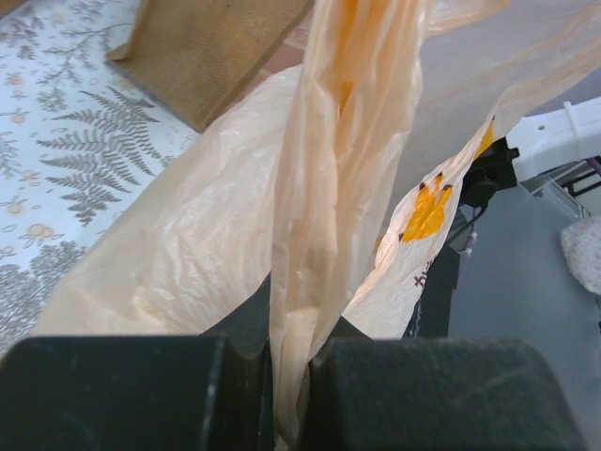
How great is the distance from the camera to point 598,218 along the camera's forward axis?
2.264 feet

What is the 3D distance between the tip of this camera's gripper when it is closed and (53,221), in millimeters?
256

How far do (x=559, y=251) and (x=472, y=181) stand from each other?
0.418 meters

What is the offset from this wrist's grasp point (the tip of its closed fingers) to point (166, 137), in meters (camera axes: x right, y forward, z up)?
(-0.133, 0.240, 0.115)

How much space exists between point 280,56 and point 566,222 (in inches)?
30.01

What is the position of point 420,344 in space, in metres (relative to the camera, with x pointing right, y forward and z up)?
(0.011, 0.033, -0.010)

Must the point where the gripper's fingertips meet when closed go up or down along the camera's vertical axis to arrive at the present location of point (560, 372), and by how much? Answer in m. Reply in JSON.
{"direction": "down", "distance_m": 0.210}

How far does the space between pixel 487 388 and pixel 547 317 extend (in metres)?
0.732

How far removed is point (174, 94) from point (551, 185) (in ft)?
2.707

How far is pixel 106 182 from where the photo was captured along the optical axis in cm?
34.1

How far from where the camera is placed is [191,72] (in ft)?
1.263

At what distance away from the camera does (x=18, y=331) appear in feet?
0.879

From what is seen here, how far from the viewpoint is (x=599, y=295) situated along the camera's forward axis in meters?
0.697

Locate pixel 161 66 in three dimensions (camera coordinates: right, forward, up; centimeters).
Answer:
(-13.7, 38.3, 17.0)

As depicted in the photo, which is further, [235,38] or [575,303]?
[575,303]

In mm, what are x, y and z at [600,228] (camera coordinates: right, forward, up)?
(572, 677, 0)

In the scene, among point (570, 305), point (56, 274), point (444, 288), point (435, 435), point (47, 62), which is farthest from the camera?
point (570, 305)

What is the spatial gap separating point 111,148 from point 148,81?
0.089 metres

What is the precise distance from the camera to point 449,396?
0.099 ft

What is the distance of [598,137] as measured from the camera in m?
0.387

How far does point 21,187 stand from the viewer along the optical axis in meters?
0.304

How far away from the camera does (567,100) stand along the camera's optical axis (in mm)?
416

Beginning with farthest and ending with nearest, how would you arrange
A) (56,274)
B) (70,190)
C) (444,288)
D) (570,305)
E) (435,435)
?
1. (570,305)
2. (444,288)
3. (70,190)
4. (56,274)
5. (435,435)

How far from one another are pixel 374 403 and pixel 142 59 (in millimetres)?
433

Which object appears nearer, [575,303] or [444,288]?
[444,288]

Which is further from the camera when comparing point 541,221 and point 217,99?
point 541,221

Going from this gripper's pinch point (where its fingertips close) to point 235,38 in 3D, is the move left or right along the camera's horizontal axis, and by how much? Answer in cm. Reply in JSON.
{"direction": "left", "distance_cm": 5.5}
